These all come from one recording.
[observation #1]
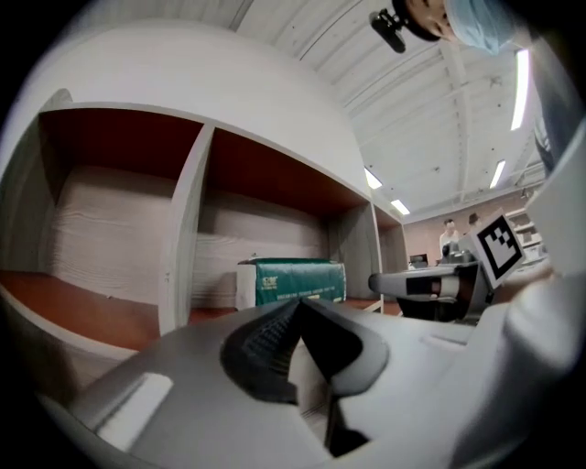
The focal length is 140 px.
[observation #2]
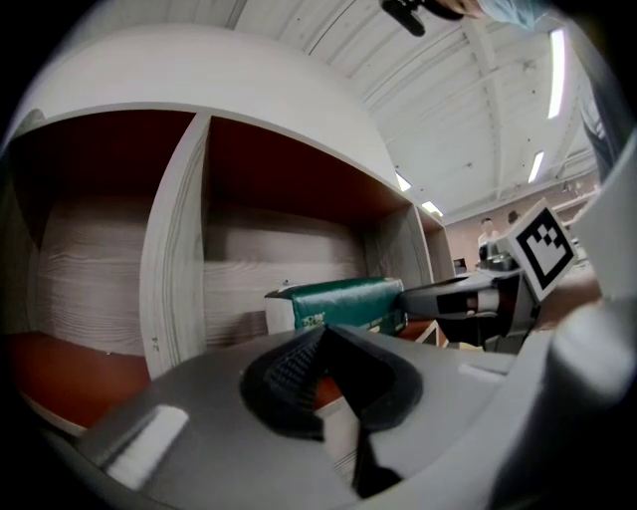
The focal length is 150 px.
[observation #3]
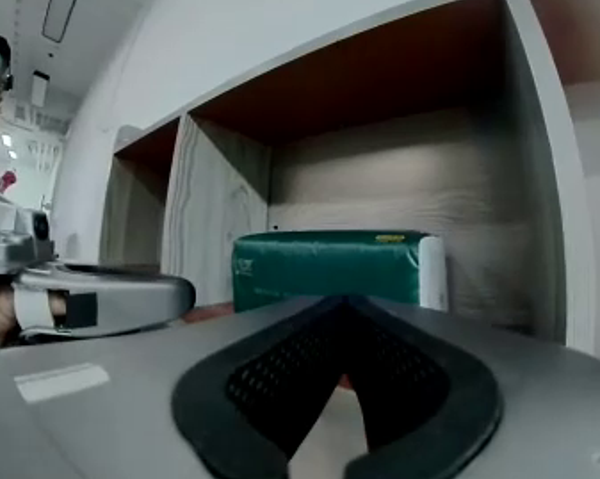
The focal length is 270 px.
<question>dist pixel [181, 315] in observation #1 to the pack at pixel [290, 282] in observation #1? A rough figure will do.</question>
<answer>12 cm.</answer>
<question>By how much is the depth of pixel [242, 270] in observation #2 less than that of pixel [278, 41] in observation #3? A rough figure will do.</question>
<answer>18 cm.</answer>
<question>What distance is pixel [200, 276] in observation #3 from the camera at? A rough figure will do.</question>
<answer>29 cm.</answer>
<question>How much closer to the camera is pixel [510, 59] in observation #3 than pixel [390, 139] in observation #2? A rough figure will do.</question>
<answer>148 cm.</answer>
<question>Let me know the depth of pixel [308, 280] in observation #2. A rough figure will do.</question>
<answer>24 cm.</answer>
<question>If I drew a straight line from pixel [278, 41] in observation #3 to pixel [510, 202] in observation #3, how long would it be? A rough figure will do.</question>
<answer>41 cm.</answer>
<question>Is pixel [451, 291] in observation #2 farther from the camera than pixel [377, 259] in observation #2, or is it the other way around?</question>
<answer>Pixel [377, 259] in observation #2.</answer>
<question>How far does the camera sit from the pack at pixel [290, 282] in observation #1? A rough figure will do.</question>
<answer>16 cm.</answer>
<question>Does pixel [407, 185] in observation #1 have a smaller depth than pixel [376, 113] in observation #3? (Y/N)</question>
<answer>N.</answer>
